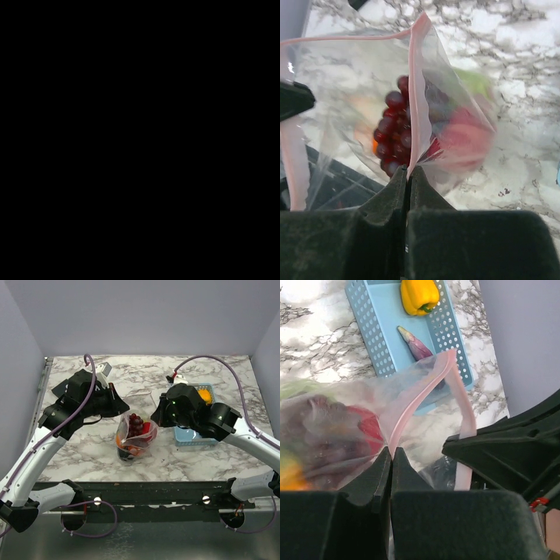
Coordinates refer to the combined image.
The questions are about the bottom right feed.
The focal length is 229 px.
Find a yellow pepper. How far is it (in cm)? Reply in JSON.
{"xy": [419, 295], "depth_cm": 47.9}
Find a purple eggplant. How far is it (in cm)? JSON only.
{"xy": [417, 345], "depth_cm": 51.3}
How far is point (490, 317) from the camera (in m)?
0.749
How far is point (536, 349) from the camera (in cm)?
68.7
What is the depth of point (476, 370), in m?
0.688
